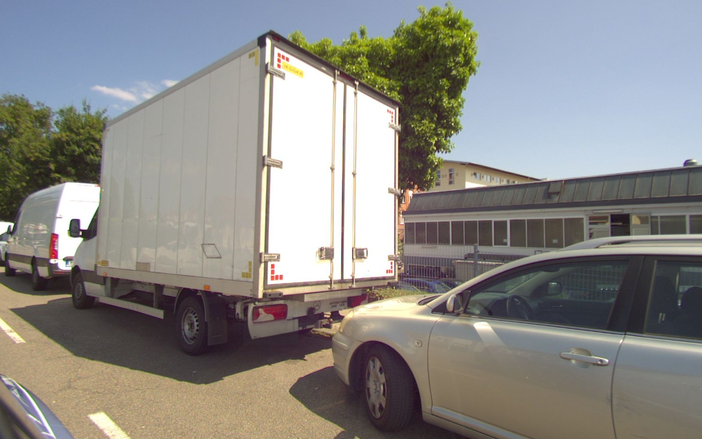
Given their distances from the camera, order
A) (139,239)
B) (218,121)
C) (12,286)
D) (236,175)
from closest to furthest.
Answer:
1. (236,175)
2. (218,121)
3. (139,239)
4. (12,286)

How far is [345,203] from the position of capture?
4.46 metres

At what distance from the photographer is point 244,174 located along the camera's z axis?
3.78 m

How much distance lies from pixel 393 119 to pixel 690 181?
24.8 metres

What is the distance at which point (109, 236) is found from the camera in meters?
5.95

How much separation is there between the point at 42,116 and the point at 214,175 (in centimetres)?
4390

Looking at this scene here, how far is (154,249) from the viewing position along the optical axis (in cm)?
488

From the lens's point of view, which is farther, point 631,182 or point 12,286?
point 631,182

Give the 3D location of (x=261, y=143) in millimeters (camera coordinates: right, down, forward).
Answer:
(-846, -702, 3636)

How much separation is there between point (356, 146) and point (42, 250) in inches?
350

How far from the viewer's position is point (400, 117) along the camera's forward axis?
212 inches

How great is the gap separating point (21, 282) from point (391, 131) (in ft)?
34.7

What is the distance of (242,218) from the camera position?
3.74m

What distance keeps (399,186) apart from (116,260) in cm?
427

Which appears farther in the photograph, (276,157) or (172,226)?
(172,226)

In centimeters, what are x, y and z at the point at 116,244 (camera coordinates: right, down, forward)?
(-351, 37, 573)

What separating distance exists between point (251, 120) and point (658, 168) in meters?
27.8

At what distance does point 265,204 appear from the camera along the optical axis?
11.7ft

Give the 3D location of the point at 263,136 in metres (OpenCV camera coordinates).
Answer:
(-0.83, -0.75, 3.61)

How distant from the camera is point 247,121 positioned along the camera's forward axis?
3.80 m

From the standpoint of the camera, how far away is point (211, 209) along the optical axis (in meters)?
4.12

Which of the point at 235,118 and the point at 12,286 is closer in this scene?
the point at 235,118

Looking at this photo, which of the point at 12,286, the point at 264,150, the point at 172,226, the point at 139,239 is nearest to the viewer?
the point at 264,150
